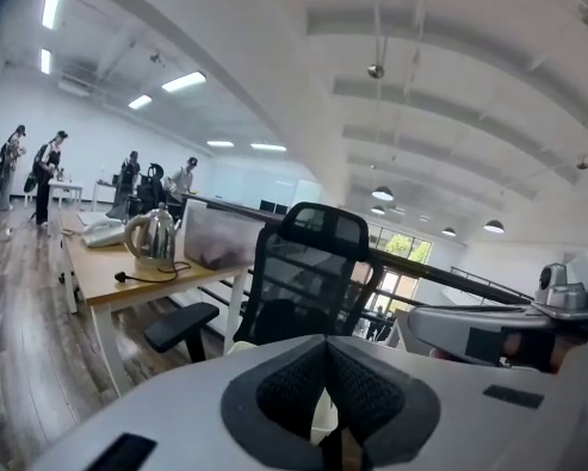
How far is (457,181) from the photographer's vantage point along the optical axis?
3.988 metres

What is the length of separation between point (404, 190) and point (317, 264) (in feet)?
21.403

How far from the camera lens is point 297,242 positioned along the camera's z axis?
72.3cm

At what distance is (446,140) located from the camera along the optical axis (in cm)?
299.2

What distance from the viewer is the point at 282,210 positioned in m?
4.662

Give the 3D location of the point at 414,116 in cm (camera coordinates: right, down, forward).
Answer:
(233.3, -249.5, 282.1)

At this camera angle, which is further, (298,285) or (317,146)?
(317,146)

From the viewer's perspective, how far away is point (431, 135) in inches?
123.09

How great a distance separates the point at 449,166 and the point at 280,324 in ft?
18.034

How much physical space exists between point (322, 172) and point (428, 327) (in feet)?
15.685

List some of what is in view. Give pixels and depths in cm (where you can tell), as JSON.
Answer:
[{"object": "kettle", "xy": [155, 235], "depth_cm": 59.9}, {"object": "wooden desk", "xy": [99, 274]}, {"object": "black mesh office chair", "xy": [302, 266]}]

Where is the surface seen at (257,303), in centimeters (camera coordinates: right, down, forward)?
(-15.3, 27.0, 69.8)

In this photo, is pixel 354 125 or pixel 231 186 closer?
pixel 354 125

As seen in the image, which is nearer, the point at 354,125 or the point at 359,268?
the point at 359,268

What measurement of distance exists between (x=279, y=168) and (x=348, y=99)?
10.169 ft

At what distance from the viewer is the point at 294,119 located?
100.02 inches

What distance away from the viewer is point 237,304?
104.3cm

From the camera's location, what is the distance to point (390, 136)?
12.796 ft
